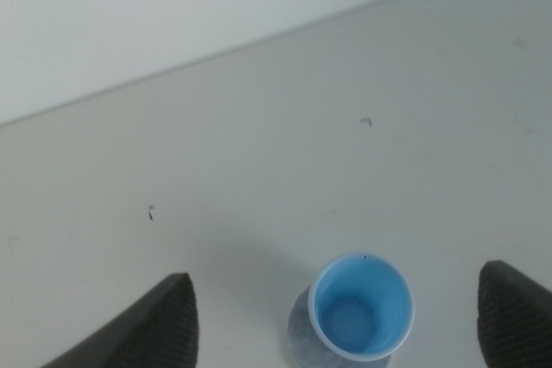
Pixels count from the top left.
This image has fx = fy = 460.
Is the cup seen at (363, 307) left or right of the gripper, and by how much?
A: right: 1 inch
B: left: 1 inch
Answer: A
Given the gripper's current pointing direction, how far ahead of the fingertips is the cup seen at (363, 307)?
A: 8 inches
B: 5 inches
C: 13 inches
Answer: A
